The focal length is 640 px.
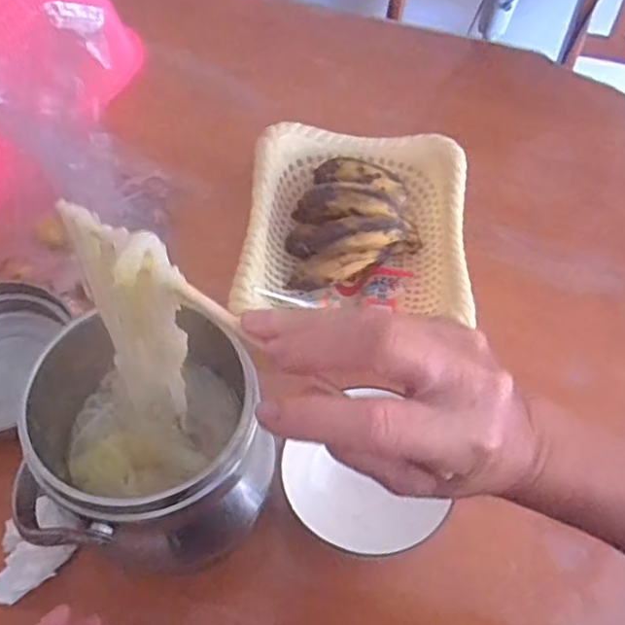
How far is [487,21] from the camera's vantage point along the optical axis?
1.171 metres

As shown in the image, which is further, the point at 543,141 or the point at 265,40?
the point at 265,40

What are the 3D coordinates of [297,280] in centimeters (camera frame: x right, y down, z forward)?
(-1.5, -3.3, 66.4)

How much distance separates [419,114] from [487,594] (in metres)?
0.621

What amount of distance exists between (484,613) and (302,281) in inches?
13.81

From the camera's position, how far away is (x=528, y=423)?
28.8 centimetres

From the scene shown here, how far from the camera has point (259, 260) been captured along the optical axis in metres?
0.639

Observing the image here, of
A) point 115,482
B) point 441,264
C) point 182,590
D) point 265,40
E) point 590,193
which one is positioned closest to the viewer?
point 115,482

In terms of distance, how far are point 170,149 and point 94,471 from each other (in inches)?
17.77

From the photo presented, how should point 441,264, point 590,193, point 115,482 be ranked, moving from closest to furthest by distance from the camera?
point 115,482, point 441,264, point 590,193

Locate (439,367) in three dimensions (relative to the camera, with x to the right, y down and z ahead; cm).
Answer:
(4.5, 2.0, 22.8)

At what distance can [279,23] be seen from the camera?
3.383 feet

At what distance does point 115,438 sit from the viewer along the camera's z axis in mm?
465

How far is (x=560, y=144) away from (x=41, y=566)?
2.532 ft

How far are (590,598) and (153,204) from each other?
571mm

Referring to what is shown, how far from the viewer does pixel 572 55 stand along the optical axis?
55.38 inches

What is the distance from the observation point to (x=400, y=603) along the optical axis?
0.532m

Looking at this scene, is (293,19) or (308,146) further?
(293,19)

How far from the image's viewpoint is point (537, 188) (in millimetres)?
823

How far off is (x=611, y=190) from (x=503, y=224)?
15.1 centimetres

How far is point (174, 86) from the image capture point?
87.2cm

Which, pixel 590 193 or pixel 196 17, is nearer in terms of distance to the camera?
pixel 590 193

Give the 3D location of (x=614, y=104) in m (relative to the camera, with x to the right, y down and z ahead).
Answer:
(0.421, -0.289, 0.899)
